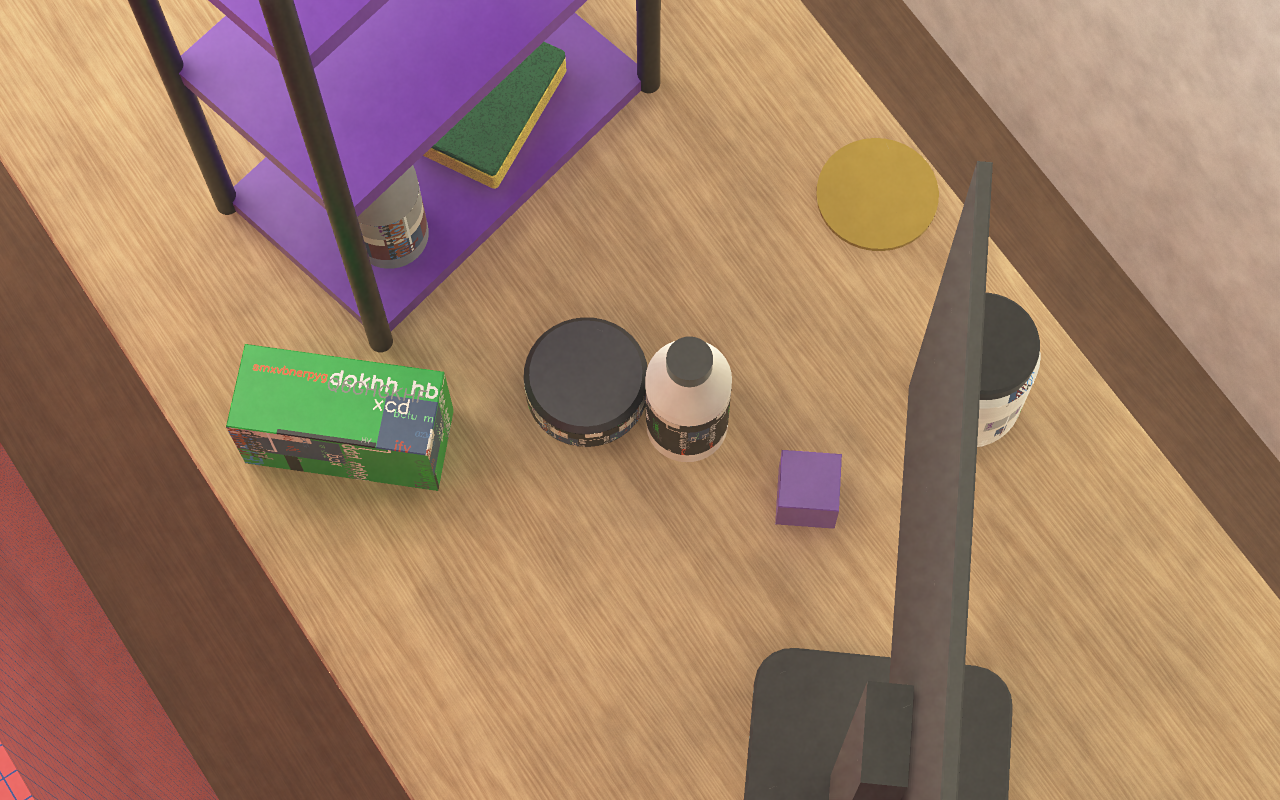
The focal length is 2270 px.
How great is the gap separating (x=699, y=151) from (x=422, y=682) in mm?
432

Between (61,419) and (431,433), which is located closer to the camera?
(431,433)

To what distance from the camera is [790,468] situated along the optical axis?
59.41 inches

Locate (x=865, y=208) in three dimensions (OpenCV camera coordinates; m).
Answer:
(0.161, -0.136, 1.614)

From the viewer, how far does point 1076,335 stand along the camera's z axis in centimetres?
224.7

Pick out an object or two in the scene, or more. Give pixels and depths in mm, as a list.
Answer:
- box (341, 417): 1485 mm
- bottle (688, 399): 1462 mm

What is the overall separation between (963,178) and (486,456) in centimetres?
90.7

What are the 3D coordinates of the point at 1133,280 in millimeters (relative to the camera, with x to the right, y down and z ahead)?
(493, -119, 2263)

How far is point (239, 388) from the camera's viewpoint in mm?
1492

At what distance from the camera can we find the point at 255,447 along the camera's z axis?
151.6 cm

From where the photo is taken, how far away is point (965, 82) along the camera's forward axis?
7.691 feet

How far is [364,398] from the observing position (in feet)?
4.885

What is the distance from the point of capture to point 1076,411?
61.59 inches

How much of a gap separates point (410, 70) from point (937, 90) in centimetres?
102.7

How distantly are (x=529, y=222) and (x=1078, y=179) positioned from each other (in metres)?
0.816

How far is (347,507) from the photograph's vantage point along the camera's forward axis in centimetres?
154.4

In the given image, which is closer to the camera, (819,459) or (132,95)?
(819,459)

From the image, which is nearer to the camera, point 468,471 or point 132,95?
point 468,471
